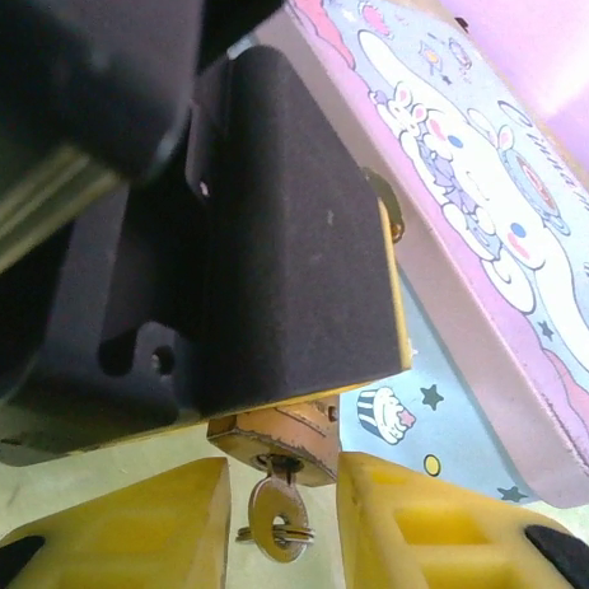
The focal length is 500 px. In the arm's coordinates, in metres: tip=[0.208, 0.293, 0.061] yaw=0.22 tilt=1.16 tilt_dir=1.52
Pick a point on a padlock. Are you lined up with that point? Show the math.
Padlock: pixel (269, 434)
Spot straight below the gripper: (283, 478)
Offset right in the image ≈ -0.007 m
Offset up in the image ≈ 0.005 m
Image right, in the arm's axes = (cos(yaw), sin(yaw)) = (cos(0.22), sin(0.22)) = (0.976, 0.218)
Image up, in the arm's axes = (-sin(yaw), cos(yaw)) = (-0.218, 0.976)
Move = offset right * image right + offset up * image up = -0.007 * (0.976, 0.218) + 0.005 * (-0.218, 0.976) = (-0.008, 0.003) m
New position = tip + move = (0.208, 0.293) + (-0.008, 0.003) = (0.200, 0.296) m
Length of the move = sqrt((-0.008)^2 + 0.003^2) = 0.009 m
Lined up (within 0.02 m)? 0.009 < 0.02, so yes
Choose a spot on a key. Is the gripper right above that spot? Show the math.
Key: pixel (274, 524)
Spot straight below the gripper: (283, 478)
Offset right in the image ≈ -0.001 m
Offset up in the image ≈ -0.008 m
Image right, in the arm's axes = (cos(yaw), sin(yaw)) = (cos(0.22), sin(0.22)) = (0.976, 0.218)
Image up, in the arm's axes = (-sin(yaw), cos(yaw)) = (-0.218, 0.976)
Move = offset right * image right + offset up * image up = -0.001 * (0.976, 0.218) + (-0.008) * (-0.218, 0.976) = (0.001, -0.008) m
New position = tip + move = (0.208, 0.293) + (0.001, -0.008) = (0.209, 0.285) m
Length of the move = sqrt(0.001^2 + (-0.008)^2) = 0.008 m
Lined up (within 0.02 m)? 0.008 < 0.02, so yes
